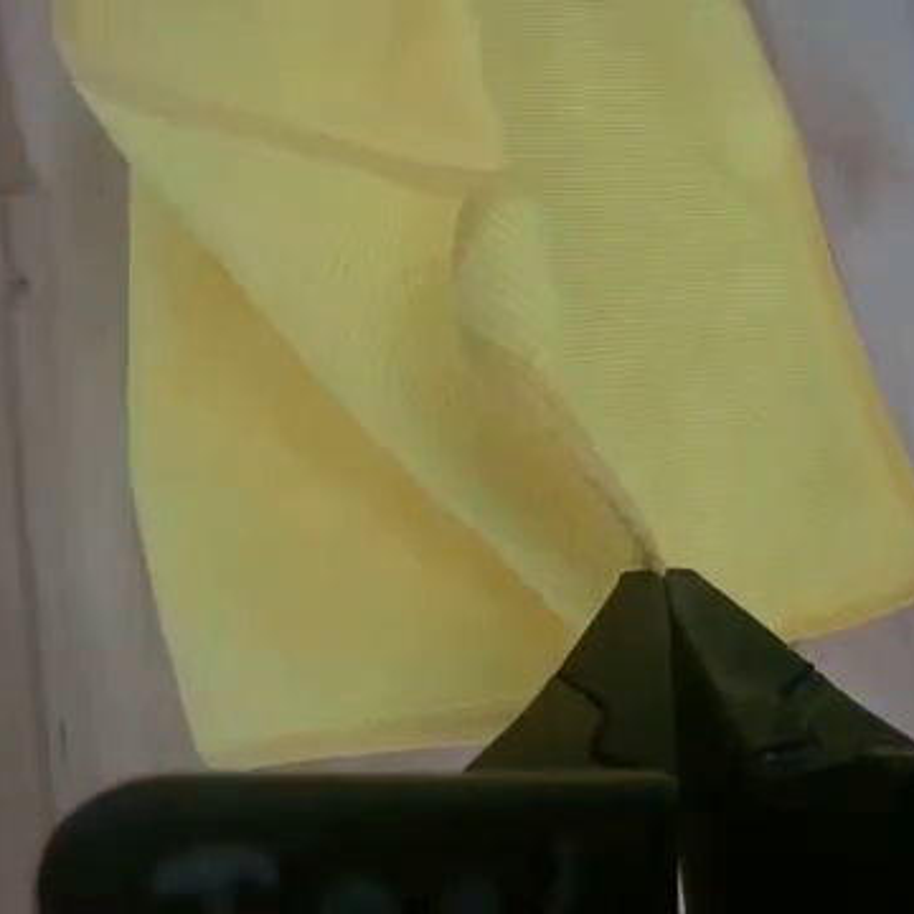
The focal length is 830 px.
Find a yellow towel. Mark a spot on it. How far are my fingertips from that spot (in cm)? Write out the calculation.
Where the fingertips would meet: pixel (646, 603), depth ≈ 10.9 cm
Yellow towel: pixel (465, 407), depth ≈ 19.7 cm
Forward = object depth − fingertip depth = 19.7 − 10.9 = 8.8 cm
Right of the fingertips ≈ -3.4 cm
Down from the fingertips ≈ -3.2 cm
Total distance = √(forward² + right² + down²) = √(8.8² + (-3.4)² + (-3.2)²) = 10.0 cm
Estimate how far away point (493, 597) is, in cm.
20.1
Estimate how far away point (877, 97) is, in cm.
28.4
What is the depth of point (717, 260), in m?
0.248
